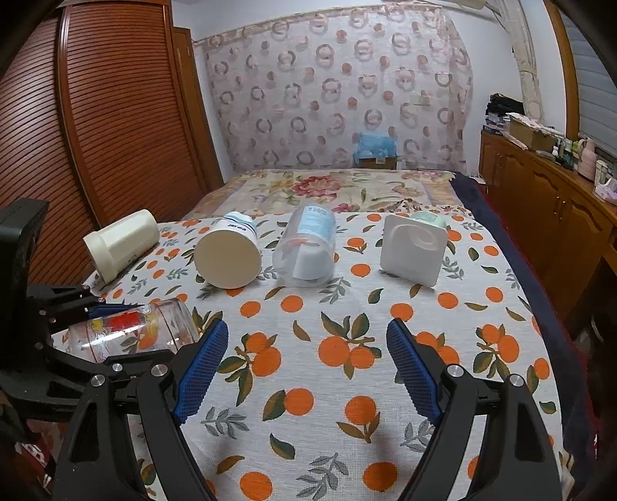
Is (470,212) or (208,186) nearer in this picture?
(470,212)

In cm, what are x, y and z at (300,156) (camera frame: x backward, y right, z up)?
(-200.8, -6.1, 93.4)

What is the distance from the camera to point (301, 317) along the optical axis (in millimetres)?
207

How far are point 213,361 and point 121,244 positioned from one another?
0.328m

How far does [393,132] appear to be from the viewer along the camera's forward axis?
1.684 meters

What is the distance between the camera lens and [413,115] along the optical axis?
153.4 cm

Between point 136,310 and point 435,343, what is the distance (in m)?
0.230

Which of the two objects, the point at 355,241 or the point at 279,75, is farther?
the point at 279,75

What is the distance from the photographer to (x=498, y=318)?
0.526 ft

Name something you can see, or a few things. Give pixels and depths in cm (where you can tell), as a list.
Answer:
- white square-bottomed cup [415,248]: 20.4 cm
- bed [328,189]: 113.5 cm
- paper cup [228,254]: 22.8 cm
- clear plastic cup [304,246]
- cream tumbler [119,242]: 28.9 cm

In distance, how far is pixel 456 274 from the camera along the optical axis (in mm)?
214

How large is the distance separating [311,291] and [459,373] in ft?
0.565

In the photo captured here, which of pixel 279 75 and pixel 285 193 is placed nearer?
pixel 285 193

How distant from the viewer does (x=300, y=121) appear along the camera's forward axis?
1800 mm

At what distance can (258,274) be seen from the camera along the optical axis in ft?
0.864

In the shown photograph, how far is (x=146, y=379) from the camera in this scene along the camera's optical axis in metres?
0.062

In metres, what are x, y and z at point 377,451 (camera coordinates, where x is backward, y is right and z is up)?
(-0.107, 0.043, -0.119)

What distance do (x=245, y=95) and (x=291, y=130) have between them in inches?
21.93
